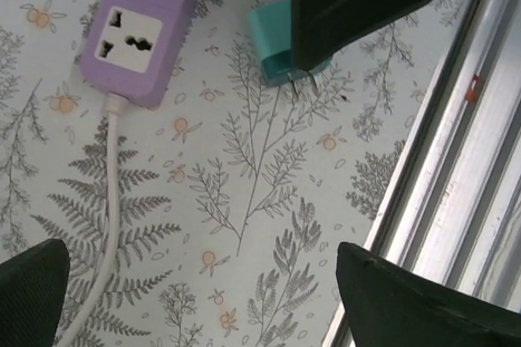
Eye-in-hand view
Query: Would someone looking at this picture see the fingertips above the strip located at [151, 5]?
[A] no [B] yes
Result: A
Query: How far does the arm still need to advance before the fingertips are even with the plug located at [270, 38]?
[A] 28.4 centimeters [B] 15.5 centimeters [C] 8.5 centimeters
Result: B
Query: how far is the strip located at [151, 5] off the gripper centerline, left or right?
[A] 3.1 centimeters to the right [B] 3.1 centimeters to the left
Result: B
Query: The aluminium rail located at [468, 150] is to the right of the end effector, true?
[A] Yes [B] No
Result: A
